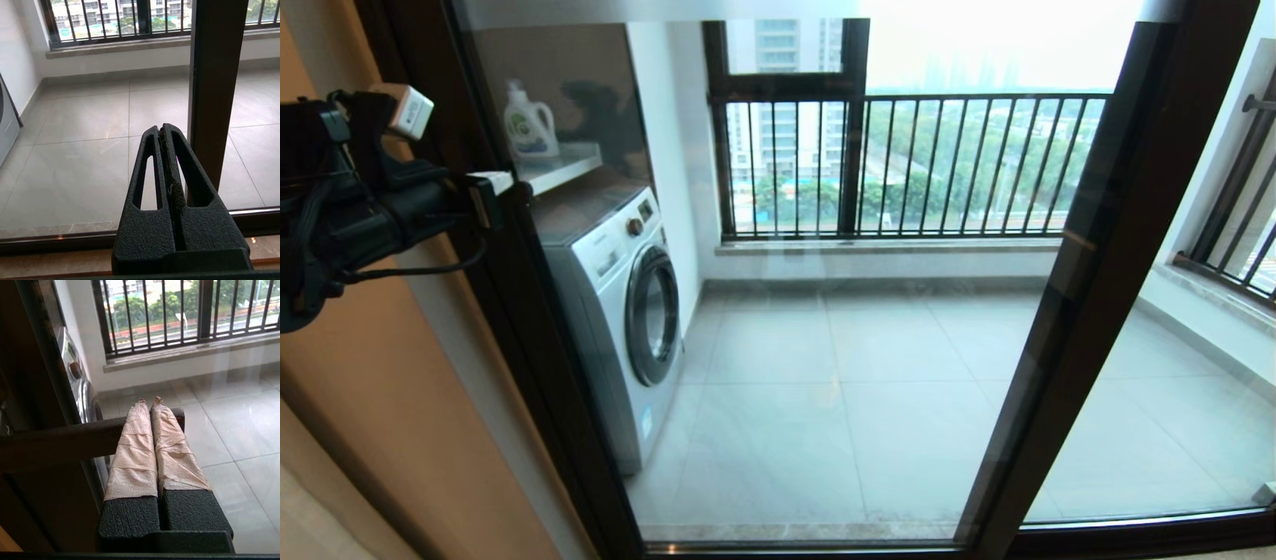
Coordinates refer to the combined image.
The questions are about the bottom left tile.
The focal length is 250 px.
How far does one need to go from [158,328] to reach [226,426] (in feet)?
2.683

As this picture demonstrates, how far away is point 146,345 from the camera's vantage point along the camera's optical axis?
1866 millimetres

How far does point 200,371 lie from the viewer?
1944 millimetres

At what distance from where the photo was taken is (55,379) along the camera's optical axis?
0.543ft

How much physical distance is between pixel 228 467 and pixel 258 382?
2.744 ft

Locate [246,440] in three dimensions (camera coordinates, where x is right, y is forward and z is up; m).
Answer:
(0.651, 1.597, -0.128)

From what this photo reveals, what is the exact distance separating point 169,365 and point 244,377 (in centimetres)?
62.0

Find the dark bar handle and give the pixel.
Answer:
[52, 443]

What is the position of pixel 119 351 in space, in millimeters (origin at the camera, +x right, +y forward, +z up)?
(-154, 1848, 498)

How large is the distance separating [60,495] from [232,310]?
6.301 ft

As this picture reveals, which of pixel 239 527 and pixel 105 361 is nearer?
pixel 239 527

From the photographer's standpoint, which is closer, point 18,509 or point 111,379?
point 18,509

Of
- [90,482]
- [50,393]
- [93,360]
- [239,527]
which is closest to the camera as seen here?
[50,393]

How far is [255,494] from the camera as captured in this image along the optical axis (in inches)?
52.76

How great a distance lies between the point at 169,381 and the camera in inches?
76.79

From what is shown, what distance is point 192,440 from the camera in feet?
5.322

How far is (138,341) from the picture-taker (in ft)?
6.023

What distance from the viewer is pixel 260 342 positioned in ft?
6.213
